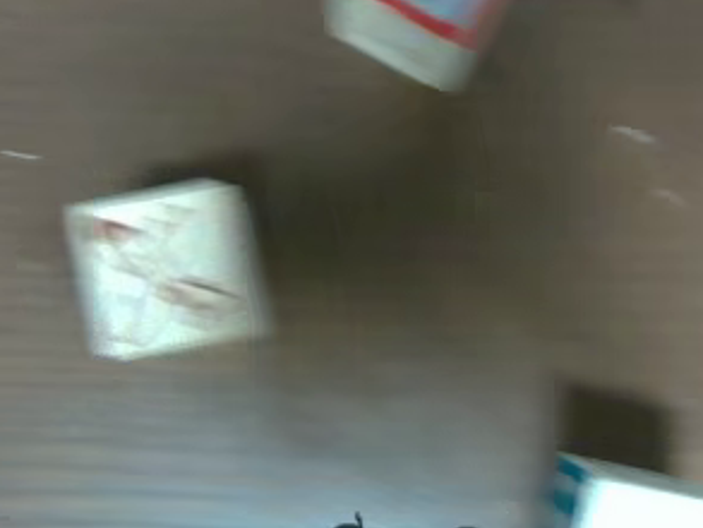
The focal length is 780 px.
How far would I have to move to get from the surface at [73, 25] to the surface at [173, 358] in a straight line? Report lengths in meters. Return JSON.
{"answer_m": 0.082}

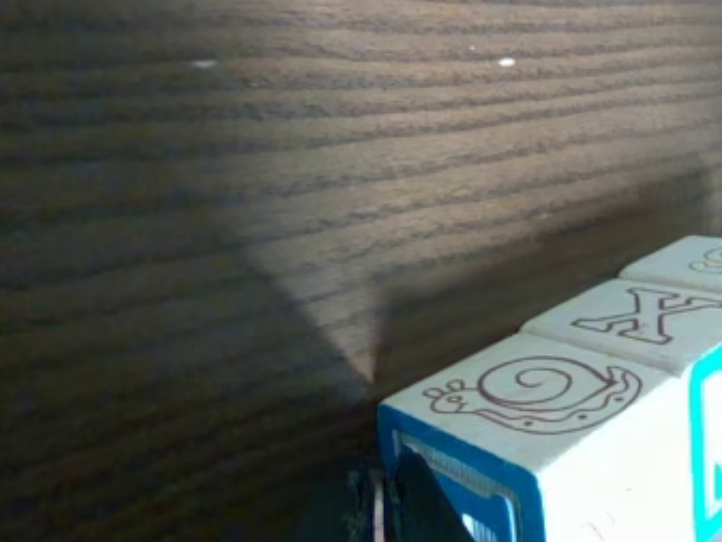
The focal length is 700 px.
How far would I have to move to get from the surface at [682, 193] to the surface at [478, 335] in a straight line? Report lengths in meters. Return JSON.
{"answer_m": 0.064}

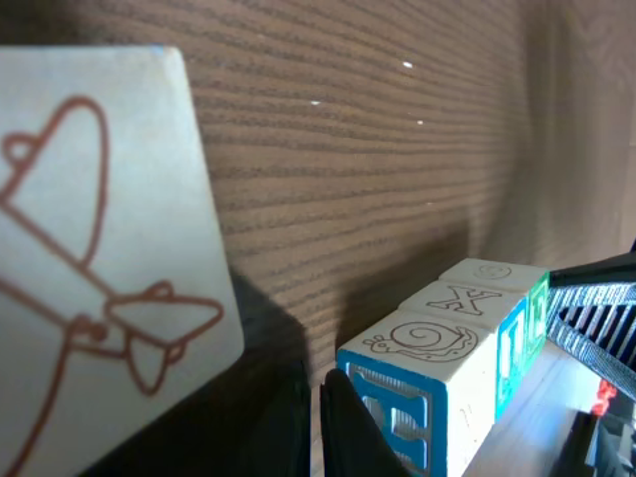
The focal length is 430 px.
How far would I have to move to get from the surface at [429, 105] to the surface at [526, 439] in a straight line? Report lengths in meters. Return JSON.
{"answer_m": 0.266}

